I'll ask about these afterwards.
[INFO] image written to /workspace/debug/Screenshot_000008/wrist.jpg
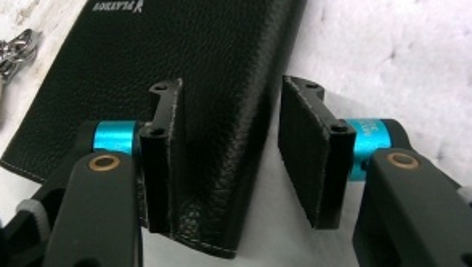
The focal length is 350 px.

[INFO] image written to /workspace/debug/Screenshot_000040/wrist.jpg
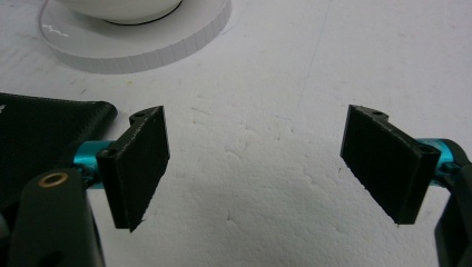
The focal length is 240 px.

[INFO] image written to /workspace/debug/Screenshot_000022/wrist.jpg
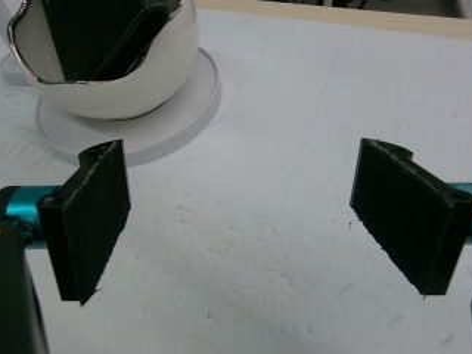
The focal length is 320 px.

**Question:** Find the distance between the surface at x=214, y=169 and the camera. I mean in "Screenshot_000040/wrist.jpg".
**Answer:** 13.7cm.

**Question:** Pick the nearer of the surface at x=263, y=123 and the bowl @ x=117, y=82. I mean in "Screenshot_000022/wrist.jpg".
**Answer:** The bowl @ x=117, y=82.

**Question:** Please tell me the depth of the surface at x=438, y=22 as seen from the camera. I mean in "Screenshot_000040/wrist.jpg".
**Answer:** 20.3cm.

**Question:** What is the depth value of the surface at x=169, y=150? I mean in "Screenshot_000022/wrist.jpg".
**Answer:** 24.8cm.

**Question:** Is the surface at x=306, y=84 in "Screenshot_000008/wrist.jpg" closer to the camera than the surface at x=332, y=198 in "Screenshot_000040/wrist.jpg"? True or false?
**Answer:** True.

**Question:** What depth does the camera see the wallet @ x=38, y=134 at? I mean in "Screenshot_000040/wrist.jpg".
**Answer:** 13.6cm.

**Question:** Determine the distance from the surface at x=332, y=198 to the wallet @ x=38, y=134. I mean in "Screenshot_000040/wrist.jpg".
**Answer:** 16.6cm.

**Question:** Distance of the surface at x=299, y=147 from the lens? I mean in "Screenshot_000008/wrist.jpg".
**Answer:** 9.2cm.

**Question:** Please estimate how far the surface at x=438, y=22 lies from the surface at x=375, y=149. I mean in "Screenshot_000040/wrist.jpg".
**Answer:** 19.4cm.

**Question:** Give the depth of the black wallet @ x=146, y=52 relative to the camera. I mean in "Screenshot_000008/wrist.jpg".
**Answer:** 13.2cm.

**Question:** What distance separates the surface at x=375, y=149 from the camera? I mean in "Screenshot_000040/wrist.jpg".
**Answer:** 8.9cm.

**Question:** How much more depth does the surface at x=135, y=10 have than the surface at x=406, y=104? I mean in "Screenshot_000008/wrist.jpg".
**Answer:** 3.8cm.

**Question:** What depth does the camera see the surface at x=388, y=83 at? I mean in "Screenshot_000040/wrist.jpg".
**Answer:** 16.8cm.

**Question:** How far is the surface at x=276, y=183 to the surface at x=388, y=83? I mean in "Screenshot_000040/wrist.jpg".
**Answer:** 11.1cm.

